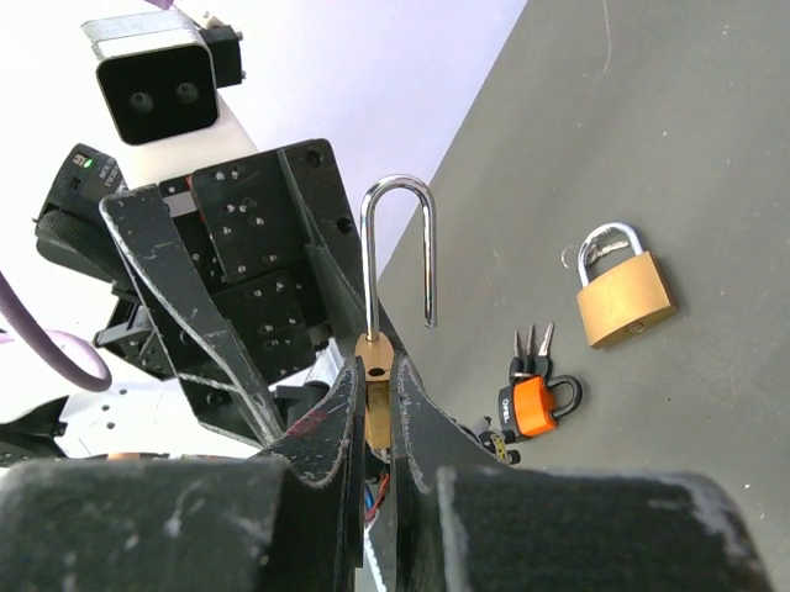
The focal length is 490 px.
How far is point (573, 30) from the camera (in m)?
0.54
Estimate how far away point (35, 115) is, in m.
0.58
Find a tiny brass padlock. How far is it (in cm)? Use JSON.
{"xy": [626, 301], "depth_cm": 34.8}
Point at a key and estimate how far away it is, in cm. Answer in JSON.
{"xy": [541, 363], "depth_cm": 41.4}
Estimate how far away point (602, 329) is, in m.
0.36
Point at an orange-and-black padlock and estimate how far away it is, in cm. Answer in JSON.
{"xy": [531, 413], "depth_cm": 38.5}
